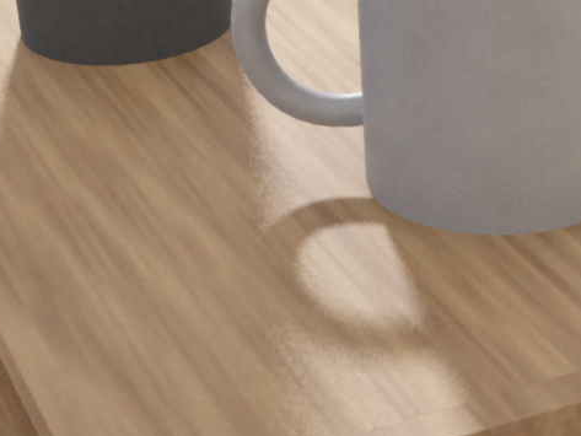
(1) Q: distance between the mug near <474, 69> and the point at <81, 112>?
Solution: About 0.160 m
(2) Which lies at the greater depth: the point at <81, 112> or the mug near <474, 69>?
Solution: The point at <81, 112>
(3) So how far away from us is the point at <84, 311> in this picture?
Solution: About 0.473 m
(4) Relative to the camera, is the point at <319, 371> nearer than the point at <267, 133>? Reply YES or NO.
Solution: YES
